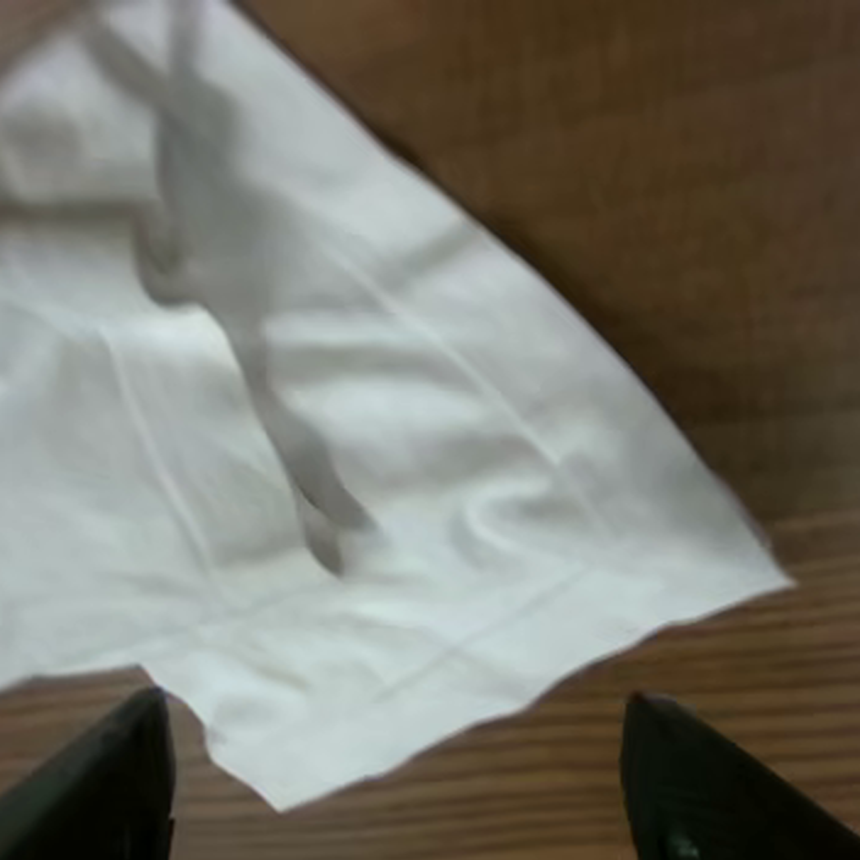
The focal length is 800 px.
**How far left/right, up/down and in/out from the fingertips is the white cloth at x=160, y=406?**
6.0 cm left, 0.1 cm up, 9.9 cm forward.

